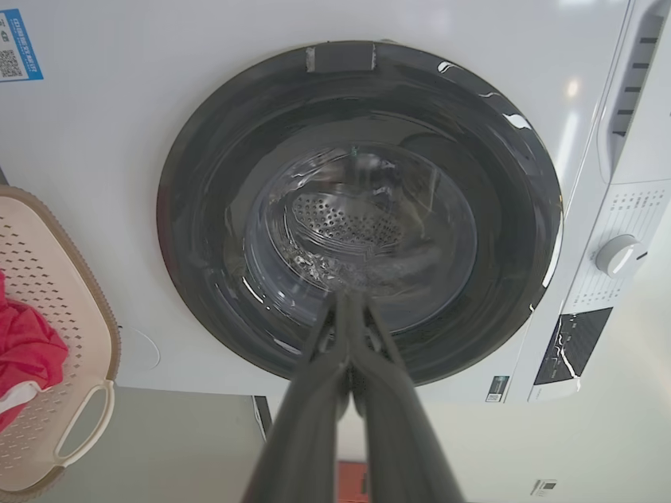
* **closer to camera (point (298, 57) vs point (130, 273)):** Point (298, 57).
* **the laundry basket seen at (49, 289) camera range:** 49.6 cm.
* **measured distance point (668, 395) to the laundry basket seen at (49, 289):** 102.8 cm.
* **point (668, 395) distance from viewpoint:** 68.3 cm.
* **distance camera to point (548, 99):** 37.2 cm.
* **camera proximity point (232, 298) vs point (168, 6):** Point (168, 6).
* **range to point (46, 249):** 45.6 cm.
